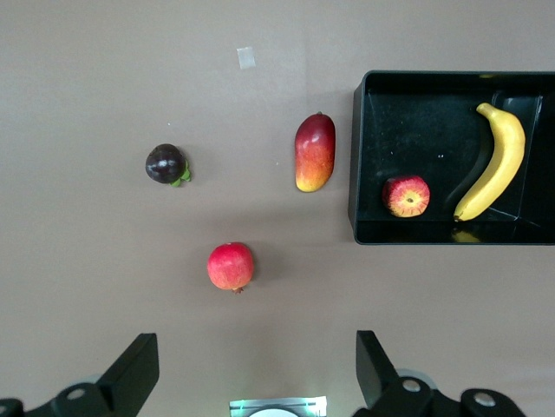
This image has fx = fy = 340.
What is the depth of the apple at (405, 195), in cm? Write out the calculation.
Actual size ≈ 7.1 cm
Edge pixels: (381, 195), (429, 195)
Size in pixels = 429 - 381 = 48 px
Depth = focal length * actual size / size in pixels = 340 * 7.1 / 48 = 50.3 cm
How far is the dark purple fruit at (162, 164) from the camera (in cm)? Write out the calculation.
Actual size ≈ 6.1 cm
Edge pixels: (146, 164), (186, 164)
Size in pixels = 186 - 146 = 40 px
Depth = focal length * actual size / size in pixels = 340 * 6.1 / 40 = 51.9 cm
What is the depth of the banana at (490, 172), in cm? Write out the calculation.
Actual size ≈ 16.0 cm
Edge pixels: (482, 212), (504, 111)
Size in pixels = sqrt((504 - 482)^2 + (212 - 111)^2) = 103 px
Depth = focal length * actual size / size in pixels = 340 * 16.0 / 103 = 52.8 cm
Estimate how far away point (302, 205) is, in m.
0.58
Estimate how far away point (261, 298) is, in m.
0.62
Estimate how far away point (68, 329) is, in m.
0.64
